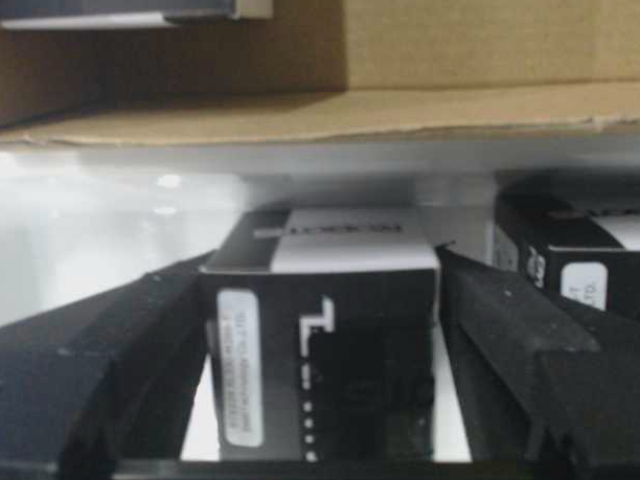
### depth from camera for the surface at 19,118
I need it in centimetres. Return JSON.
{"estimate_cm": 14.5}

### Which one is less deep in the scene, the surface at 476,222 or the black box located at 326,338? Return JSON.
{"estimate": "black box located at 326,338"}

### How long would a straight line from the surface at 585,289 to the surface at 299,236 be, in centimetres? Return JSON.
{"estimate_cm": 6.0}

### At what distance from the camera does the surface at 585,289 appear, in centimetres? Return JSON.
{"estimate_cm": 13.0}

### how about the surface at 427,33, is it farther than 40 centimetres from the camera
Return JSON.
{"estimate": false}

